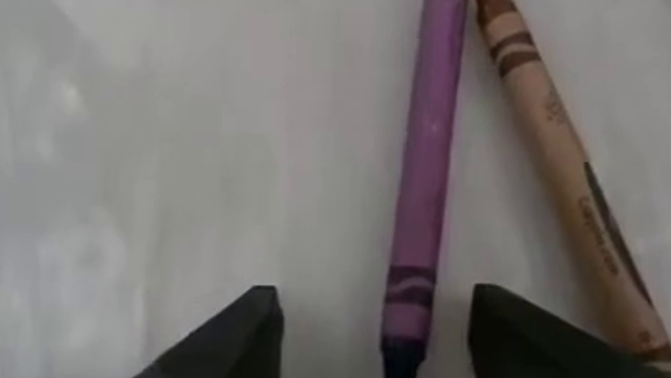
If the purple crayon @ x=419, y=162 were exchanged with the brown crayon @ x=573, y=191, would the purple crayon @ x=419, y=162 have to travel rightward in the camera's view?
yes
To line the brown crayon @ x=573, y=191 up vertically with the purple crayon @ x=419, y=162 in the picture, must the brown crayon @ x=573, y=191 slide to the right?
no
